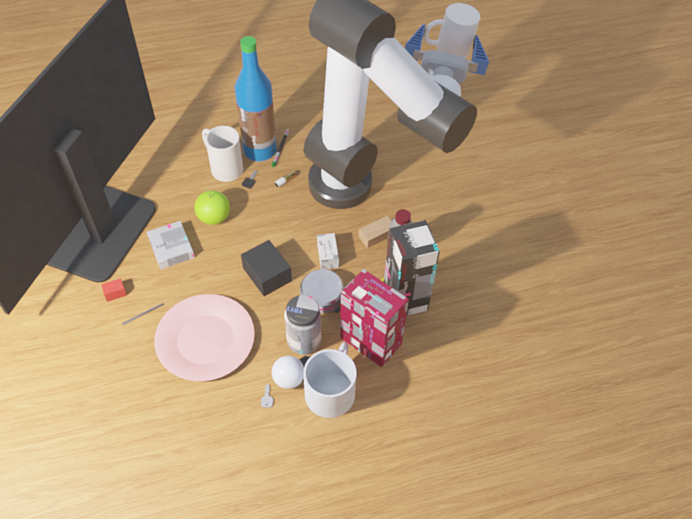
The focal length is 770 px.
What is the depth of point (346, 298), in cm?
133.9
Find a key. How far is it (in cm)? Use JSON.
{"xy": [249, 181], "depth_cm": 168.3}
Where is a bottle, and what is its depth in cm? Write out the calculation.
Position in the image: (255, 106)
Endpoints: (236, 100), (271, 97)
Apparent span = √((271 − 236)² + (100 − 97)²) = 35 px
Actual span ≈ 7.2 cm
Distance from the camera = focal length × actual span / apparent span = 770 × 7.2 / 35 = 158.4 cm
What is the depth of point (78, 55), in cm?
134.7
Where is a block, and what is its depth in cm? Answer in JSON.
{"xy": [113, 290], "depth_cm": 148.8}
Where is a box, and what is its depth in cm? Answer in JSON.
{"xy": [373, 317], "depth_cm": 131.9}
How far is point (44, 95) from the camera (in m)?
1.29
